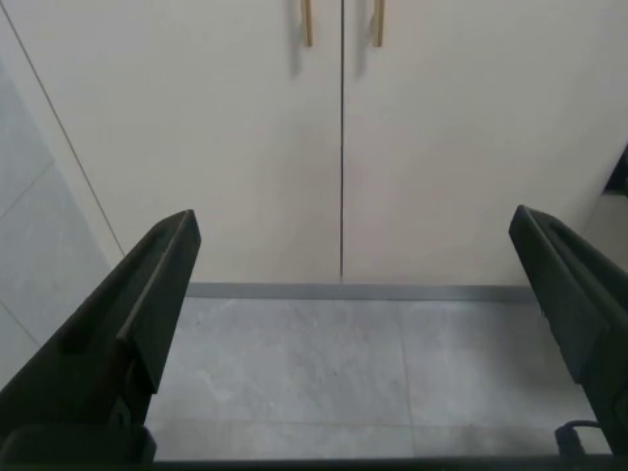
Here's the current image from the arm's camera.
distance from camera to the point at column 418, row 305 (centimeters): 89.0
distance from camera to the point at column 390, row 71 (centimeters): 53.3
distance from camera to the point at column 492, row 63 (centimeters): 51.8
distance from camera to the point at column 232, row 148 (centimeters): 62.3
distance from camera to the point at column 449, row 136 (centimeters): 58.9
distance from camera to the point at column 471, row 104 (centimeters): 55.5
